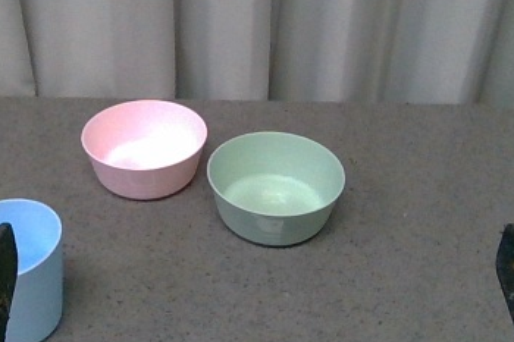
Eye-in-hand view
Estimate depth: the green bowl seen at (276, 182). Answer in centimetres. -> 56.3
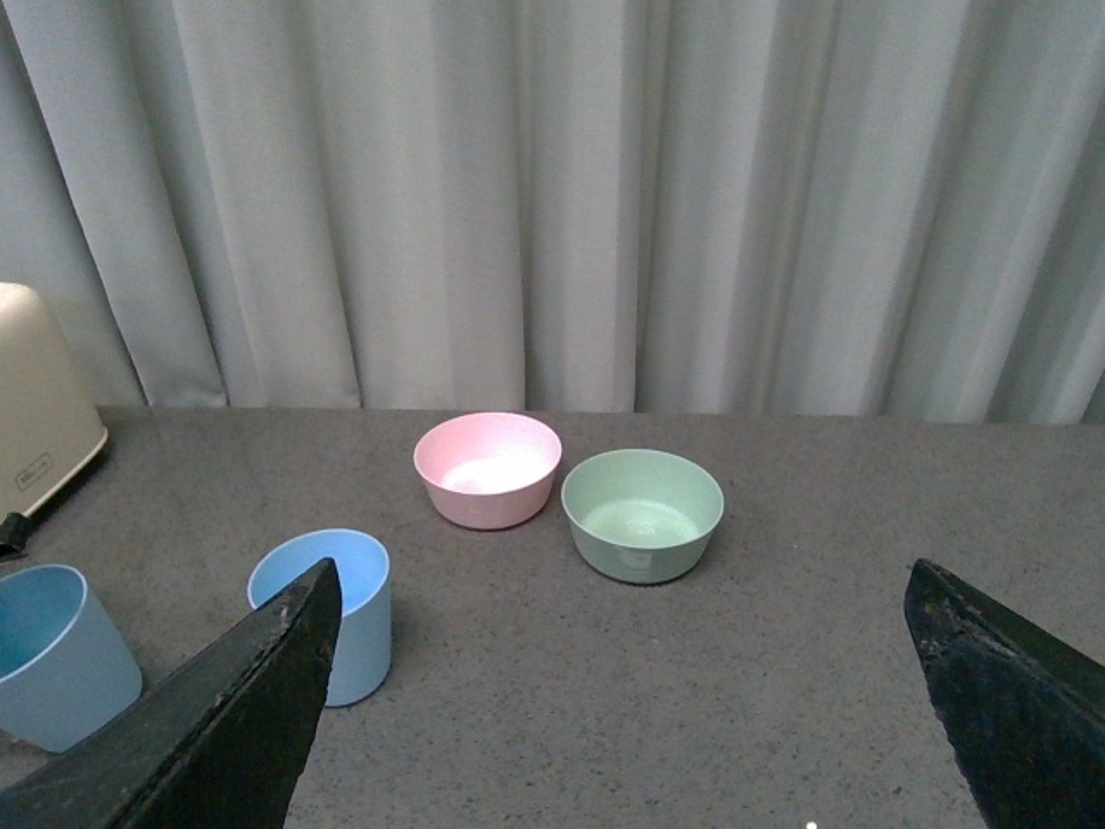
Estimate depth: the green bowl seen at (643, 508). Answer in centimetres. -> 56.5
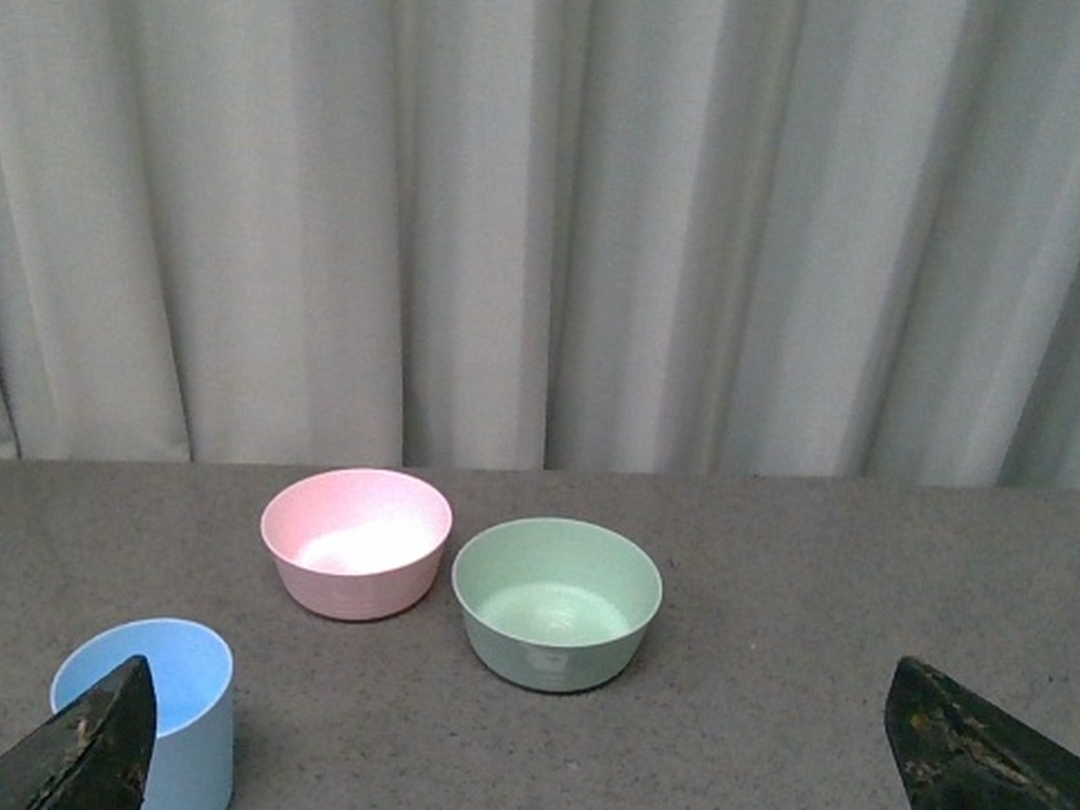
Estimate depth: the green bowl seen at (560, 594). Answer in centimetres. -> 56.4
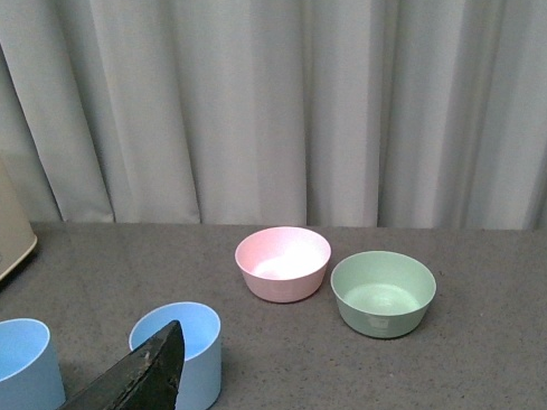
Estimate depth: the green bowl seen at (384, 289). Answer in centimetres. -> 56.5
